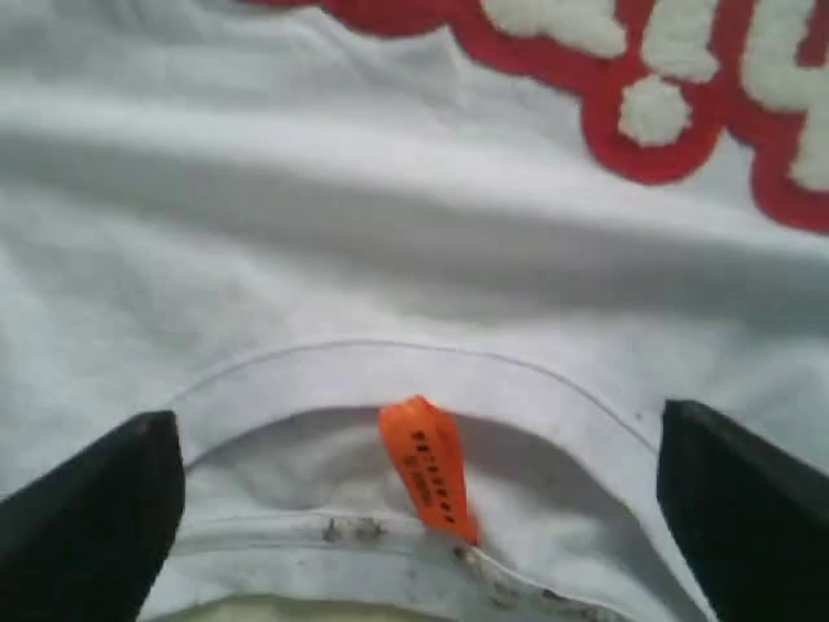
Operator: What's the distance between the gripper's fingertips and the letters located at [648, 66]?
Robot: approximately 5.1 in
Operator: Within 1.2 in, is the end effector aimed at the orange neck tag located at [428, 468]? (Y/N)
Robot: N
Operator: How far does the arm still need to advance before the fingertips are even with the orange neck tag located at [428, 468]?
Robot: approximately 2.1 in
